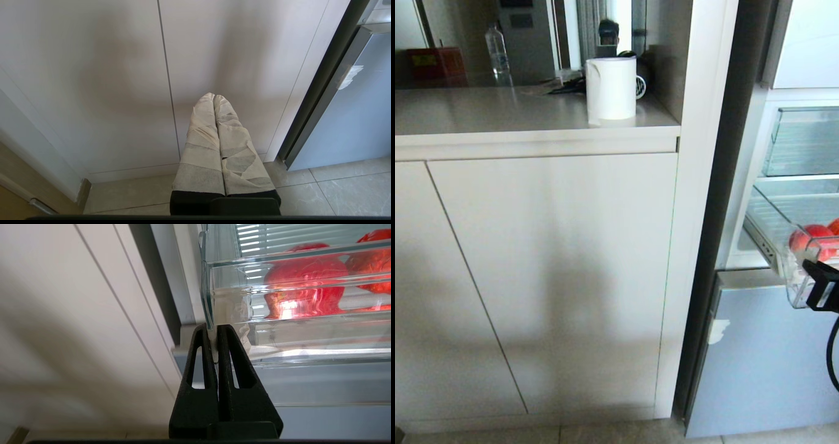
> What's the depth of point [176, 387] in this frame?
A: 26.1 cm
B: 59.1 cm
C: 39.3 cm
B
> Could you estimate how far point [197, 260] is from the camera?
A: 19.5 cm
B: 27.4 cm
B
